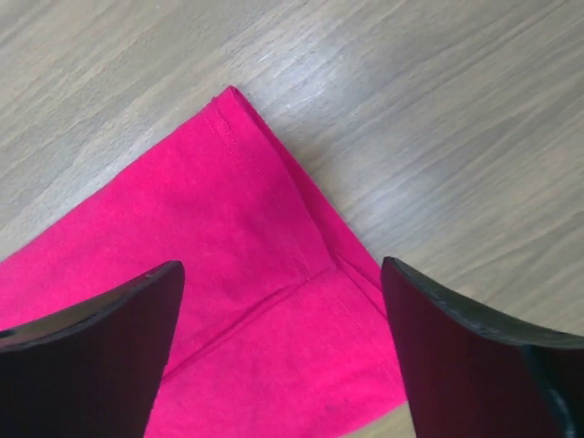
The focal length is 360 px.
(1) distance from camera to the spot at <182, 111> in cm? Answer in JSON.
Solution: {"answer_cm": 19.6}
(2) At what distance from the camera does the spot at <152, 101> appear in cm? Answer in JSON.
Solution: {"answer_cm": 19.5}
(3) Tell me which of the spot at <370, 376> and the spot at <106, 373> is more distant from the lens. Answer in JSON.
Solution: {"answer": "spot at <370, 376>"}
